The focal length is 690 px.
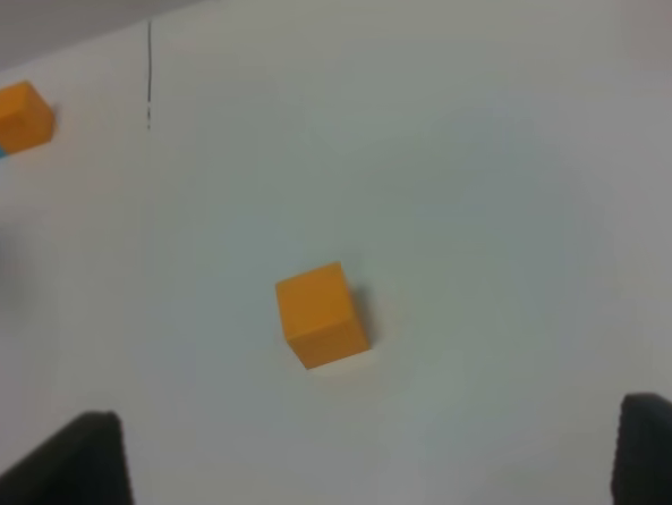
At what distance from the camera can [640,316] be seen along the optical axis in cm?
38.2

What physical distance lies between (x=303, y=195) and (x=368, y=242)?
70 millimetres

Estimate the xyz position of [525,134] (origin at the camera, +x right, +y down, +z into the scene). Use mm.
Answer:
(134, -83, 489)

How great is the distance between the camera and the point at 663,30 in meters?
0.53

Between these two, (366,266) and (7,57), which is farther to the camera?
(7,57)

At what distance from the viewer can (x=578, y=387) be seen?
365 millimetres

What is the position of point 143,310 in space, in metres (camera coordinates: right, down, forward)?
(-0.129, 0.039, 0.465)

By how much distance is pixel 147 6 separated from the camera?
2.265 ft

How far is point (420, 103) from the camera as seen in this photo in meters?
0.54

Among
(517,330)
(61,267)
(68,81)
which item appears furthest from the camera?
(68,81)

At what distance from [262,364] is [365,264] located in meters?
0.09

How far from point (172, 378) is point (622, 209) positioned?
0.30 metres

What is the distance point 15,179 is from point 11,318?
14.6 centimetres

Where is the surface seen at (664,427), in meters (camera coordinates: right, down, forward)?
(0.048, 0.026, 0.101)

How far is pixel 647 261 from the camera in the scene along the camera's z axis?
0.40 metres

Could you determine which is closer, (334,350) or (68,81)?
(334,350)

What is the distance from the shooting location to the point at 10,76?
0.67 metres

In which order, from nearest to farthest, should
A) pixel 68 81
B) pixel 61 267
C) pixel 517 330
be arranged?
pixel 517 330 → pixel 61 267 → pixel 68 81

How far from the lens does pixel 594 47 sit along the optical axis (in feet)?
1.75

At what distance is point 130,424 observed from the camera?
0.41m

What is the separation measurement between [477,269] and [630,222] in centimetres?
9.6

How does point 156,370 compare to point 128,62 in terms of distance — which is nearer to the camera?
point 156,370

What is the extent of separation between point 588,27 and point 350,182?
0.759 feet
